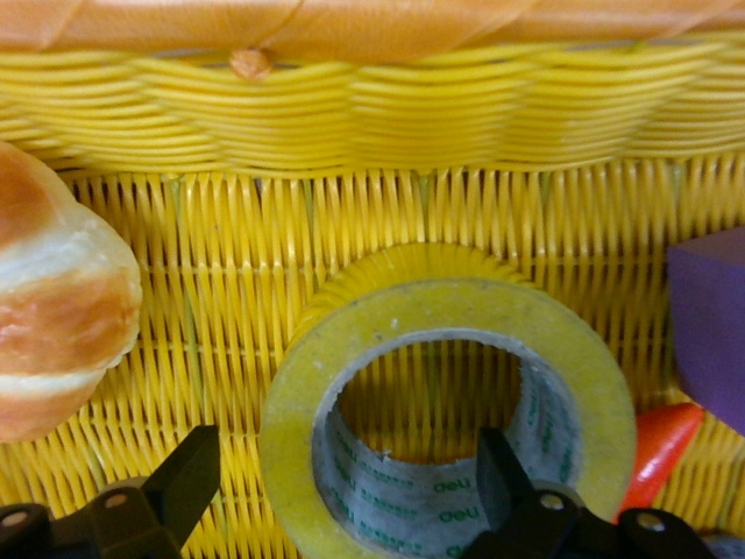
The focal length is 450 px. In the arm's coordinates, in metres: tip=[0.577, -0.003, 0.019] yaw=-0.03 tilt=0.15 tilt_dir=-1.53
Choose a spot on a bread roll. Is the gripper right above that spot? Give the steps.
Bread roll: pixel (59, 303)
Going straight down, the gripper lands at: (347, 455)
Gap right in the image ~ -0.076 m
Gap up in the image ~ 0.067 m
Image right, in the arm's axes = (cos(yaw), sin(yaw)) = (cos(-0.03), sin(-0.03)) = (1.000, -0.030)
Image up, in the arm's axes = (-sin(yaw), cos(yaw)) = (0.030, 1.000)
Move = gap right * image right + gap up * image up = -0.076 * (1.000, -0.030) + 0.067 * (0.030, 1.000) = (-0.074, 0.069) m
Goal = tip + move = (0.577, -0.003) + (-0.074, 0.069) = (0.503, 0.066) m
Distance to move = sqrt((-0.074)**2 + 0.069**2) = 0.101 m
Lined up (within 0.02 m)? 0.101 >= 0.02, so no
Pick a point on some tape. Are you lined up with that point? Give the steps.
Tape: pixel (442, 310)
Going straight down, the gripper lands at: (347, 455)
Gap right in the image ~ 0.028 m
Gap up in the image ~ 0.064 m
Image right, in the arm's axes = (cos(yaw), sin(yaw)) = (cos(-0.03), sin(-0.03)) = (1.000, -0.030)
Image up, in the arm's axes = (-sin(yaw), cos(yaw)) = (0.030, 1.000)
Move = gap right * image right + gap up * image up = 0.028 * (1.000, -0.030) + 0.064 * (0.030, 1.000) = (0.030, 0.063) m
Goal = tip + move = (0.577, -0.003) + (0.030, 0.063) = (0.607, 0.060) m
Distance to move = sqrt(0.030**2 + 0.063**2) = 0.070 m
Lined up (within 0.02 m)? 0.070 >= 0.02, so no
